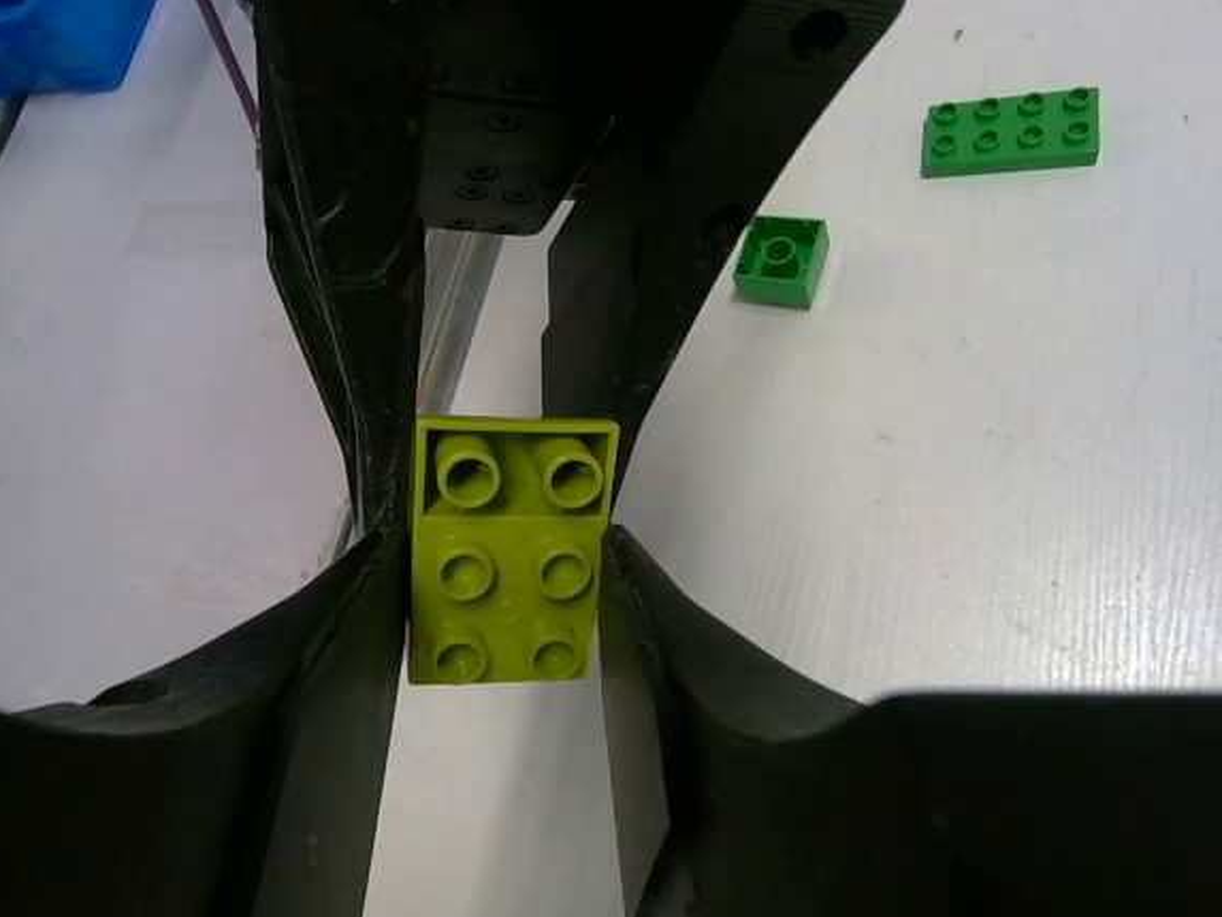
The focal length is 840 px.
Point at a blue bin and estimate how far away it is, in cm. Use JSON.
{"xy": [26, 5], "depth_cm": 61.0}
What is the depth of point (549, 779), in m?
0.333
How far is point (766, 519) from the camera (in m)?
0.335
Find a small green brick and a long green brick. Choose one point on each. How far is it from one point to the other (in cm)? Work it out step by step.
Small green brick: at (783, 265), depth ≈ 35.1 cm
Long green brick: at (1009, 135), depth ≈ 34.1 cm
Gap in the image plane ≈ 10.5 cm
Depth gap = 35.1 - 34.1 = 1.0 cm
Total distance = √(gap in the image plane² + depth gap²) = √(10.5² + 1.0²) = 10.5 cm
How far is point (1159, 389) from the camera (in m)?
0.295
